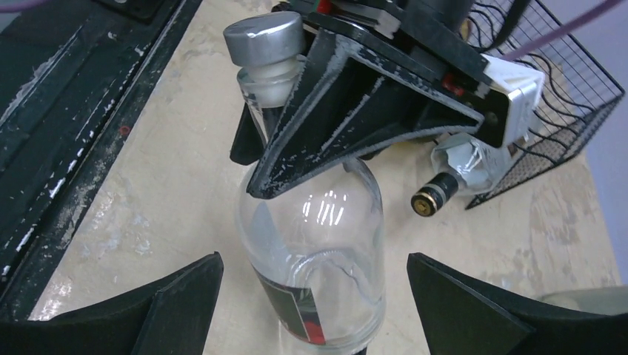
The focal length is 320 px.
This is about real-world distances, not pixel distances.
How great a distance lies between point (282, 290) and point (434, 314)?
93 millimetres

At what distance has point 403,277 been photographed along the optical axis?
354 millimetres

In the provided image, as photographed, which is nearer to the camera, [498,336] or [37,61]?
[498,336]

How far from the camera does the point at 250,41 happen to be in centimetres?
12.3

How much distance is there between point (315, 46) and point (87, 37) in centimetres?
33.0

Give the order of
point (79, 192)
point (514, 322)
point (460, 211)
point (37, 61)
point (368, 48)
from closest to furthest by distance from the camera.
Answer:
point (514, 322) → point (368, 48) → point (79, 192) → point (37, 61) → point (460, 211)

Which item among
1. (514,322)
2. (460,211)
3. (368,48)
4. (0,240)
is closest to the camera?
(514,322)

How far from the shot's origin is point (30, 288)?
238 millimetres

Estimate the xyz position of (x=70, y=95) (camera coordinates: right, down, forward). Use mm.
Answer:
(-237, -82, 302)

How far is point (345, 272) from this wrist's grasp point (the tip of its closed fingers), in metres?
0.047

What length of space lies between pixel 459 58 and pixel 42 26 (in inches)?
15.28

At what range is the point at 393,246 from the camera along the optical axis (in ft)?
1.202

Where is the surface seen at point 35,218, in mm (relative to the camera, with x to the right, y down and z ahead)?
(-227, 30, 254)

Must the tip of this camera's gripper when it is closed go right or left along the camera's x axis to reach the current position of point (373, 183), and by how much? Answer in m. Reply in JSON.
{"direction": "right", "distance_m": 0.034}

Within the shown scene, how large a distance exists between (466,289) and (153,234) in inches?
10.62

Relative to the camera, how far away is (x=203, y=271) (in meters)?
0.120

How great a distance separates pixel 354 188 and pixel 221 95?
0.252 metres

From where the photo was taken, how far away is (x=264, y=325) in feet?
0.934

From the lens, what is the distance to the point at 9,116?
0.893 ft

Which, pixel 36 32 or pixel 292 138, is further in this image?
pixel 36 32

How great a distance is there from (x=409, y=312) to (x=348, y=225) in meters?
0.216

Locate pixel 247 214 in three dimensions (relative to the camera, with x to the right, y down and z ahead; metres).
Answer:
(-0.039, 0.018, 0.175)

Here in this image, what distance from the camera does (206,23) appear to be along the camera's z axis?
1.311ft

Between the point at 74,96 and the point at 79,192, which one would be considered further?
the point at 74,96

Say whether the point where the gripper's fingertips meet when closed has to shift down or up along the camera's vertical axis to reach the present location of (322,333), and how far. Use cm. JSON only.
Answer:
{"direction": "down", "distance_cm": 6.3}

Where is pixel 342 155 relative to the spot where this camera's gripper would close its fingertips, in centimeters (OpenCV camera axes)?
(1.3, -4.8, 0.9)

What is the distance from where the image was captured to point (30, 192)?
0.850 feet
